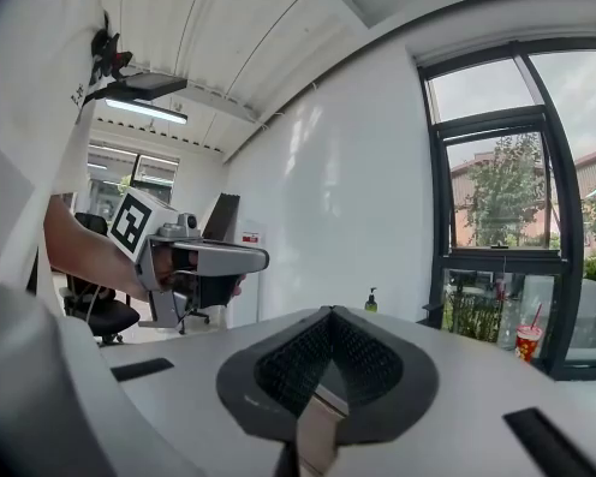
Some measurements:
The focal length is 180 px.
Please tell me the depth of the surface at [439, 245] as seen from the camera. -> About 0.840 meters.
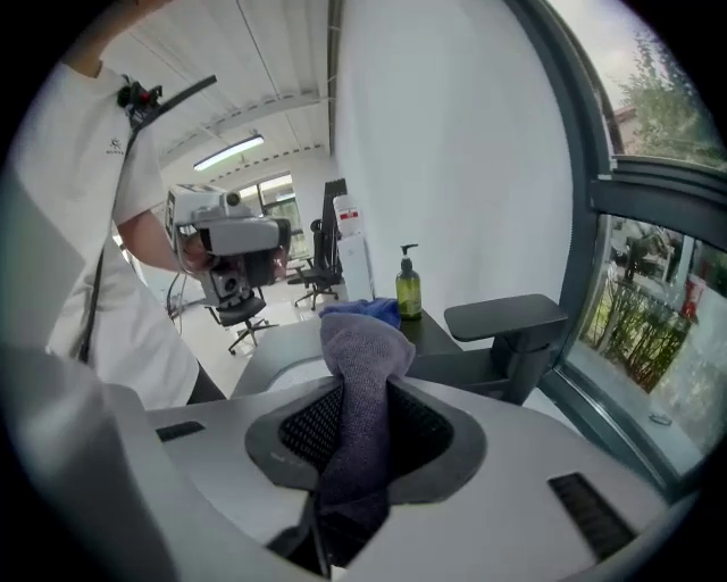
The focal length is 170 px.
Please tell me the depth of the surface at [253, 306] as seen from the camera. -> About 1.631 meters.
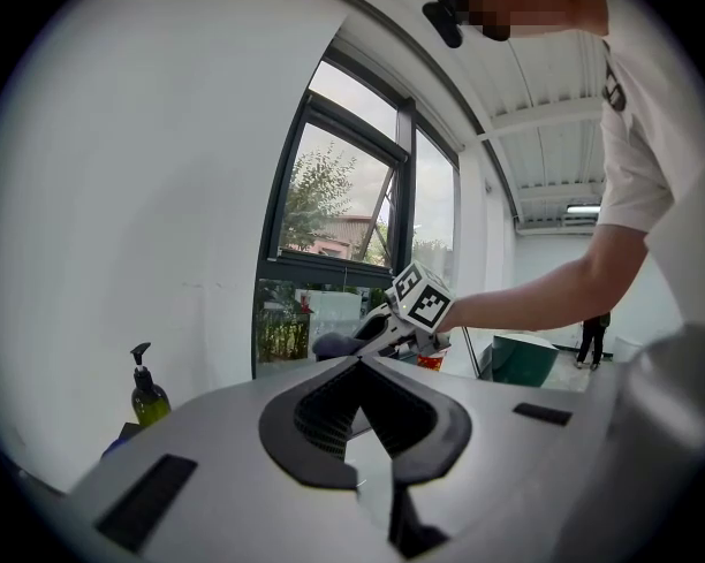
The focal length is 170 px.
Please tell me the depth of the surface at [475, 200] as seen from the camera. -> About 1.316 meters.
